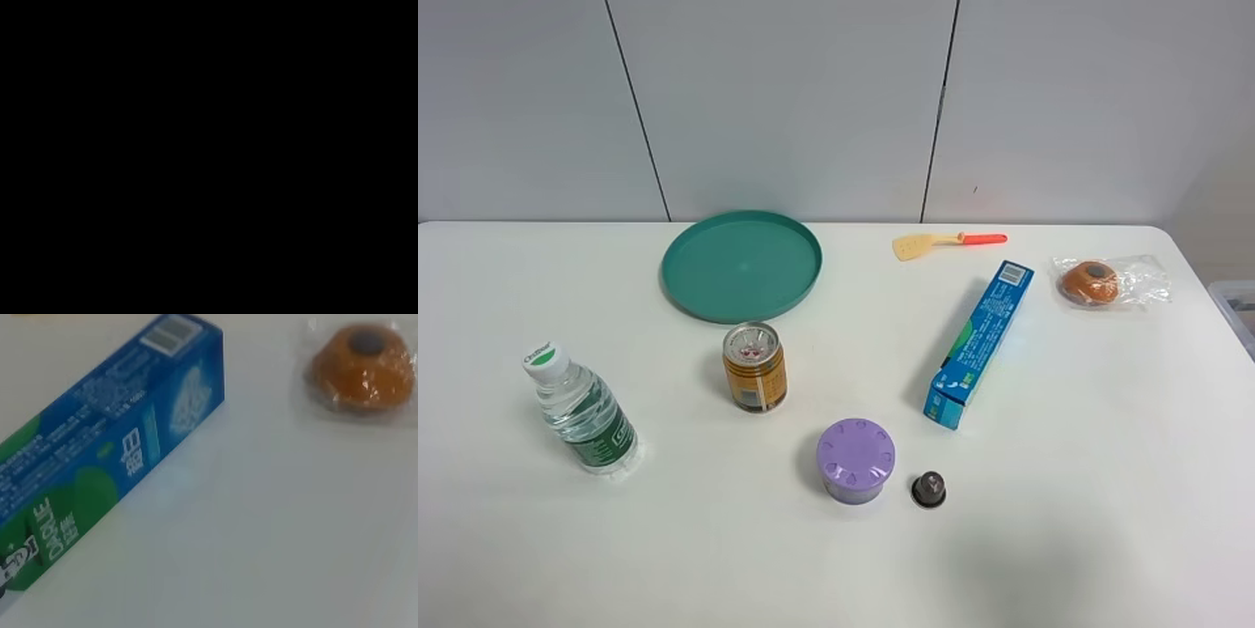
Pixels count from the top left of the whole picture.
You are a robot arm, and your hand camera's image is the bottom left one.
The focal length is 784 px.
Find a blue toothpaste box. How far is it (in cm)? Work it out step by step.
Pixel: (66, 465)
Opposite edges: (32, 419), (107, 512)
Size in the image = sqrt((107 - 32)^2 + (512 - 419)^2) = 119 px
Physical size: about 7.0 cm
Distance = focal length * physical size / size in the image = 784 * 7.0 / 119 = 46.1 cm
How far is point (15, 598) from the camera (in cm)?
44.2
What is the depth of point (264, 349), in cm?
59.2
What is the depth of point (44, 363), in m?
0.57
